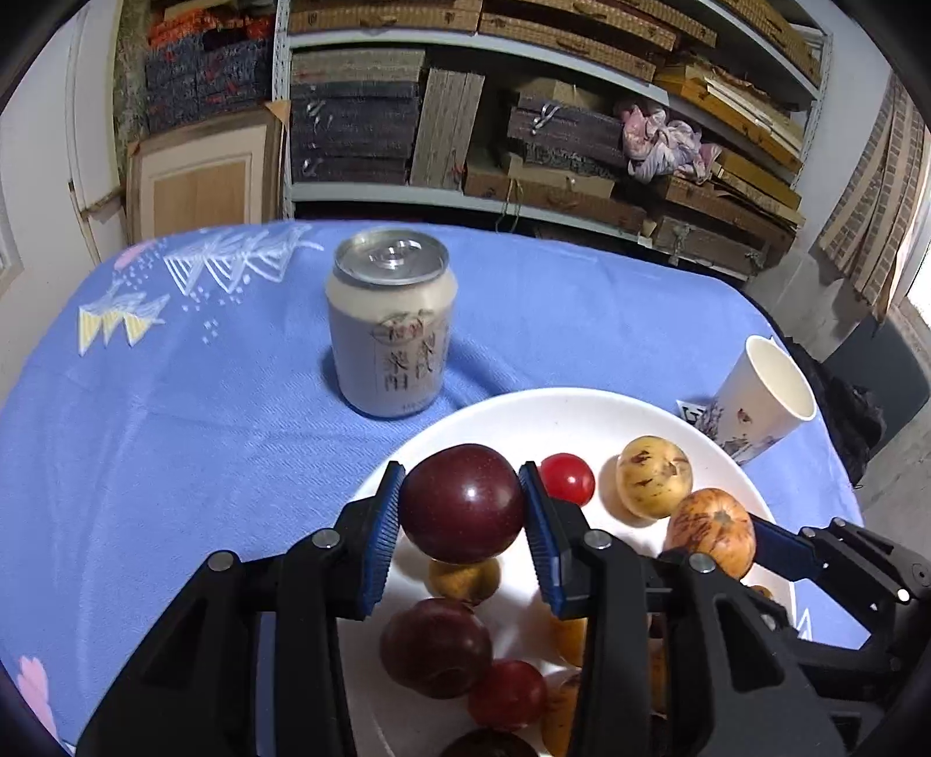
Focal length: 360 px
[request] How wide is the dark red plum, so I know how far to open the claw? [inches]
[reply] 1.5 in
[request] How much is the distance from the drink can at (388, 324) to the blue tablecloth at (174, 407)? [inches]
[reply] 6.3 in
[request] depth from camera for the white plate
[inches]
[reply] 6.9 in
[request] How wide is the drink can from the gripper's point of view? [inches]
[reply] 2.3 in
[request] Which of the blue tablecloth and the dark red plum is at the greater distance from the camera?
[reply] The blue tablecloth
